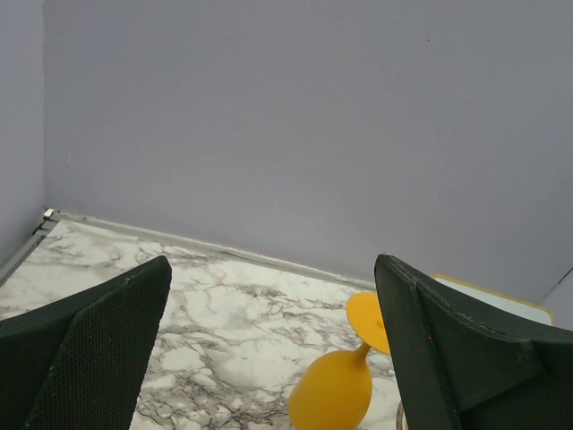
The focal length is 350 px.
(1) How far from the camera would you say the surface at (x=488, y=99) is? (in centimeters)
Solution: 62.8
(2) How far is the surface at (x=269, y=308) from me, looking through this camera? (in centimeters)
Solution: 63.9
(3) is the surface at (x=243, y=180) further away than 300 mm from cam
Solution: yes
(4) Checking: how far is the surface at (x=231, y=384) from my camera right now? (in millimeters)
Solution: 487
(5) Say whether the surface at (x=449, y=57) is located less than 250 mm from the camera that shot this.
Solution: no
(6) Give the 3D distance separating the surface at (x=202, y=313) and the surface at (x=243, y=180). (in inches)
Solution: 10.1
